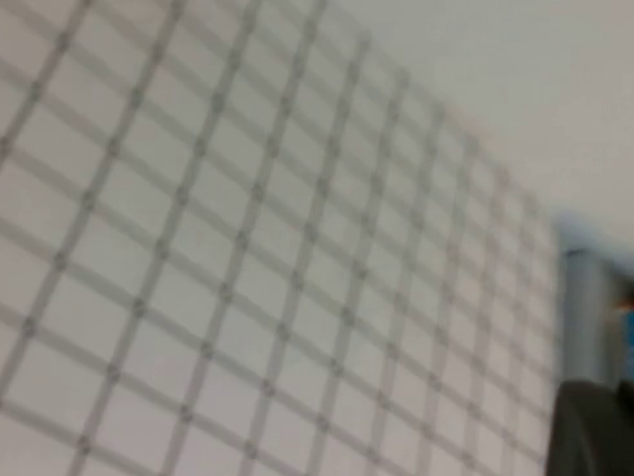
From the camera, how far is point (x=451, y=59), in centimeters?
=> 59.9
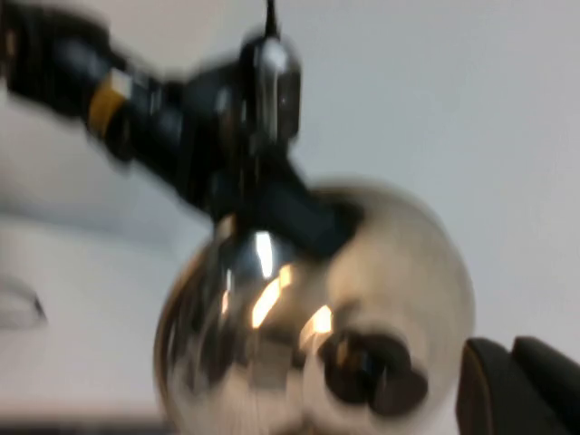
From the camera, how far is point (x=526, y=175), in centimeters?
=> 61.3
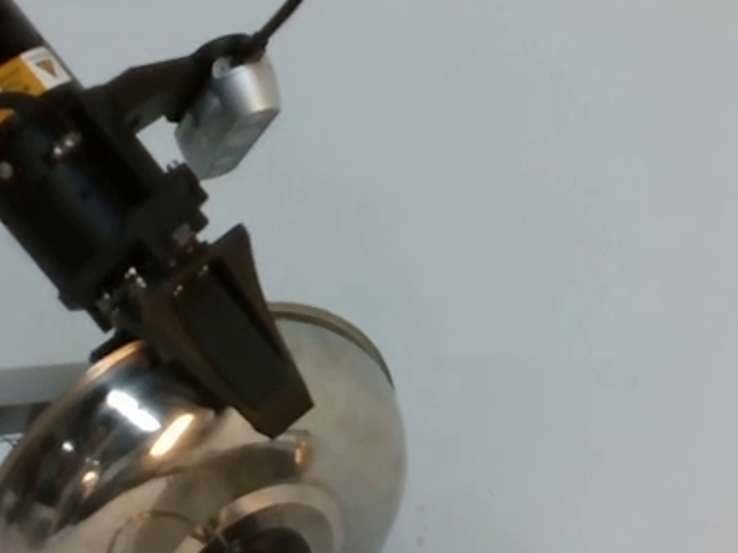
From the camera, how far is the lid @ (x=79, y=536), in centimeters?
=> 42.4
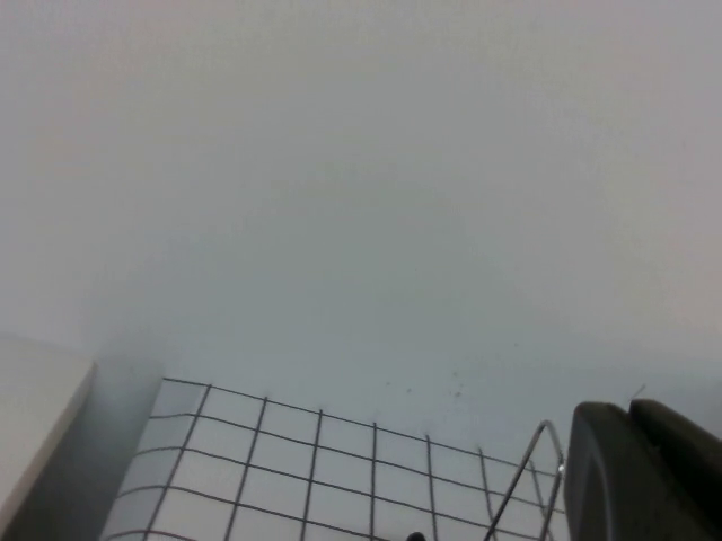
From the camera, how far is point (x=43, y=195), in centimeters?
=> 53.6
